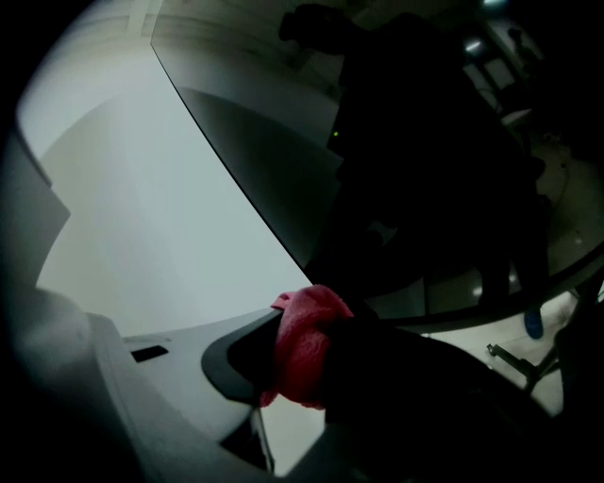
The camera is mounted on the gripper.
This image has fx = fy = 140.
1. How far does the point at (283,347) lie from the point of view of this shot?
Close to 7.7 centimeters.
